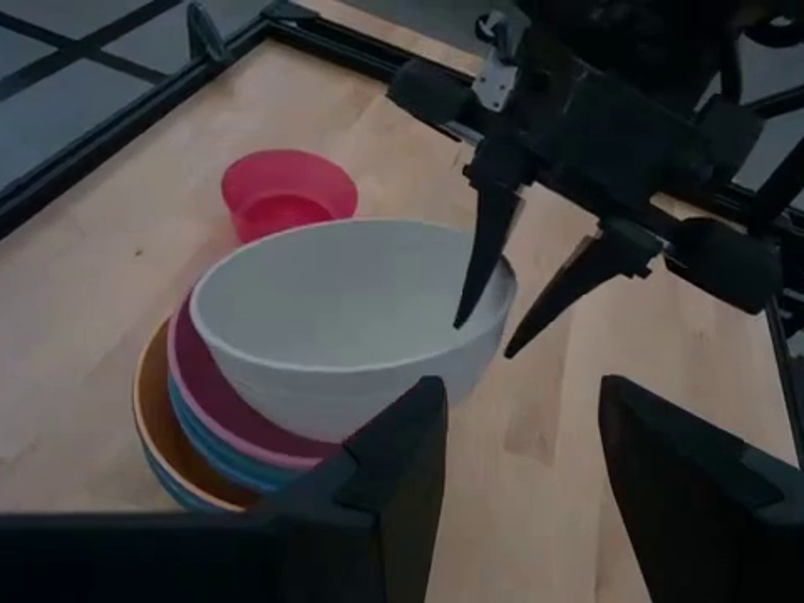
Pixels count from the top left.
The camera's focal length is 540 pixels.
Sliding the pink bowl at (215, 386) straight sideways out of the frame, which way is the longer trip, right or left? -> Right.
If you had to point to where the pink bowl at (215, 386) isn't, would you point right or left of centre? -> Right.
